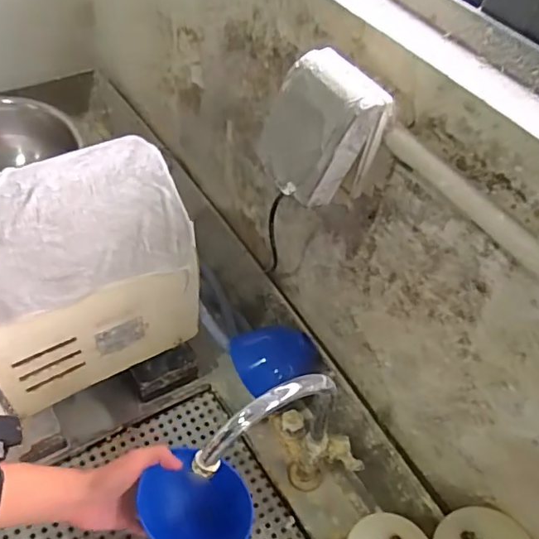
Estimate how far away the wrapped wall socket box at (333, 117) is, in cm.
48.4
